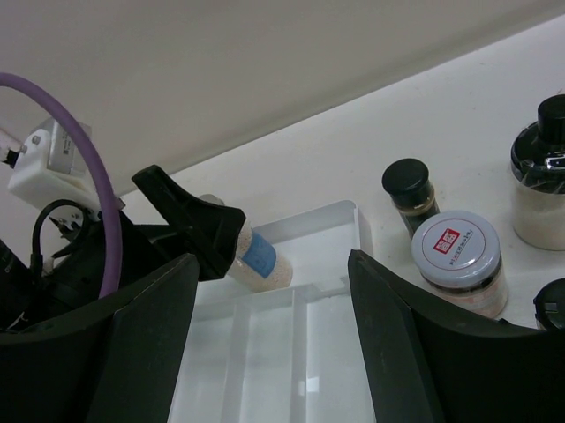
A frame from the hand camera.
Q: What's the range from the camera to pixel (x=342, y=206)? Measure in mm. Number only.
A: 417
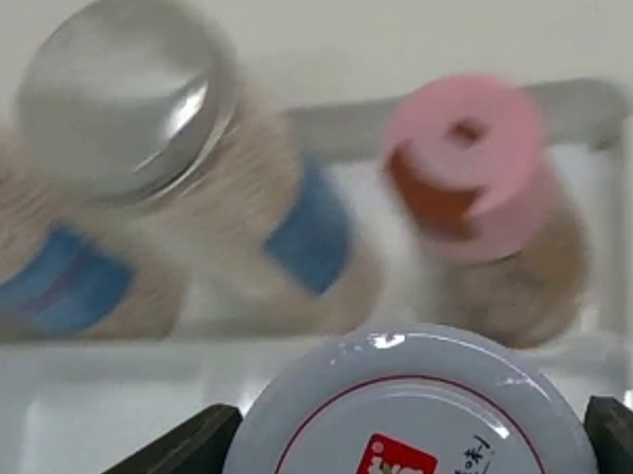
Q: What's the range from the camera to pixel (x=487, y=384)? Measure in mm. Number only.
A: 124
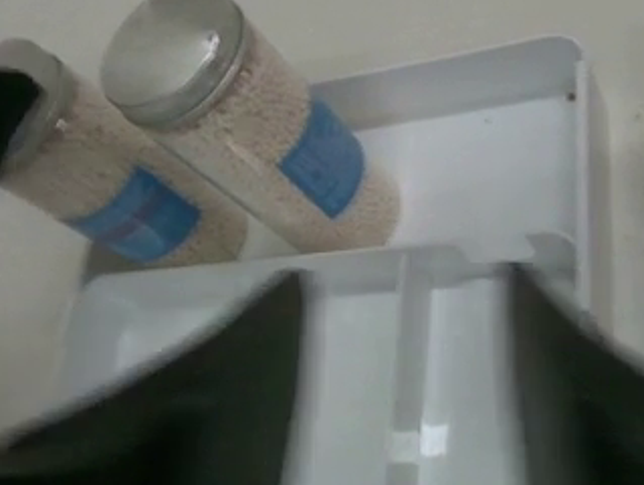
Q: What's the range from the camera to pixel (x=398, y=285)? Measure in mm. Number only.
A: 348
